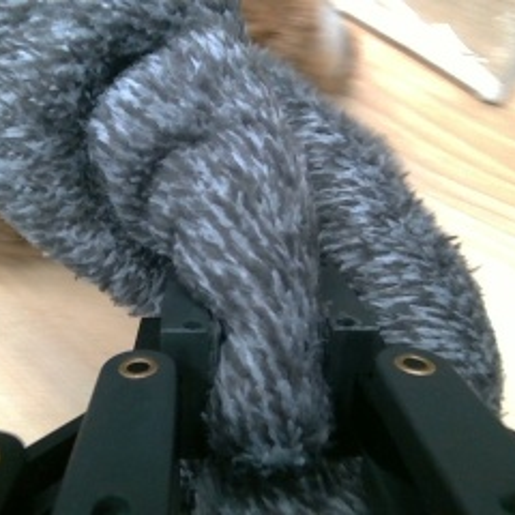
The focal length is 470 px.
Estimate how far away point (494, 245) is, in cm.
20.0
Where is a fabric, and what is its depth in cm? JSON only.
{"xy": [146, 142], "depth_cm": 9.1}
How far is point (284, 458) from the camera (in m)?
0.08
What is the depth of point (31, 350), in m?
0.19
